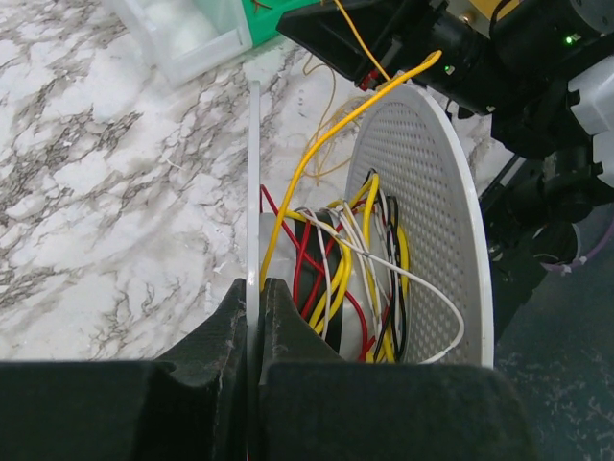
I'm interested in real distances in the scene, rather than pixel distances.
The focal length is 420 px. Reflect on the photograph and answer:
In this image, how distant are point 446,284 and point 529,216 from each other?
0.49 m

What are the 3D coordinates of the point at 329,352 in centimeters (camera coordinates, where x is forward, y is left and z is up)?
(8.0, -0.4, -2.4)

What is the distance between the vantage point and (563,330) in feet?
1.85

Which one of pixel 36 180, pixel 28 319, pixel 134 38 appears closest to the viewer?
pixel 28 319

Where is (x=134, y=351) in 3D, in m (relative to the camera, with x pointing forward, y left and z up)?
(0.416, 0.178, -0.124)

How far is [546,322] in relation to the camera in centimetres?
55.9

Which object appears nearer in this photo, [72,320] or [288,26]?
[288,26]

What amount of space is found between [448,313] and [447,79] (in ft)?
0.94

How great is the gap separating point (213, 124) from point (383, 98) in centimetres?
35.7

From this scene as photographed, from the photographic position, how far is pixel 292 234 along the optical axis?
0.17m

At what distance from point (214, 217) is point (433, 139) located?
1.199ft

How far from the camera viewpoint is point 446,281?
134 mm

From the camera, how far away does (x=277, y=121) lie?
53.7cm

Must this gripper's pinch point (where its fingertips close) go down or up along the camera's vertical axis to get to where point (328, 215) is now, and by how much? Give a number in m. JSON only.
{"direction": "up", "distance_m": 0.027}

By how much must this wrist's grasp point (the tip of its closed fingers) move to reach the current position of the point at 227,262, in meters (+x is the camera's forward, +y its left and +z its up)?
(0.320, 0.074, -0.016)

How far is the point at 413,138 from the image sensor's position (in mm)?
162

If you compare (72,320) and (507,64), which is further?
(72,320)

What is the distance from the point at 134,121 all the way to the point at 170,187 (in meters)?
0.09

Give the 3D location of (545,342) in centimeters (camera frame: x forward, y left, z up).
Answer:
(55.1, -30.7, -14.4)

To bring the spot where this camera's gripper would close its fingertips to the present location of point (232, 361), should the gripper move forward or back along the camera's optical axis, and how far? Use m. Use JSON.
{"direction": "back", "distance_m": 0.073}

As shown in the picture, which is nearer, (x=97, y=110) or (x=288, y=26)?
(x=288, y=26)

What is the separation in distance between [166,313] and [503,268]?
42.5cm

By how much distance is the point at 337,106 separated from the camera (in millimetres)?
568

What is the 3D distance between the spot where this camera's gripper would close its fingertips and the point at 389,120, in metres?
0.10

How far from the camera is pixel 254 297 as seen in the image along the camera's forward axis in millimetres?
110

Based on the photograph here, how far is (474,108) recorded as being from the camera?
0.39 metres

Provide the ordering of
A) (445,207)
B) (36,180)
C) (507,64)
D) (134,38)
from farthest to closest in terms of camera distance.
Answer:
(134,38) > (36,180) > (507,64) > (445,207)
